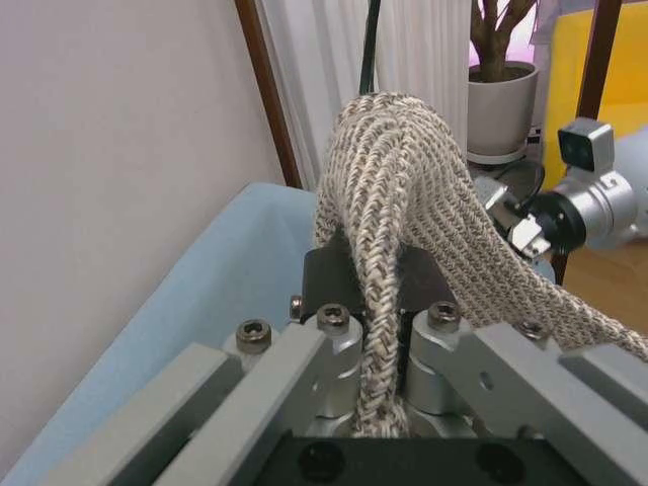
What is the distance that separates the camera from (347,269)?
0.164m
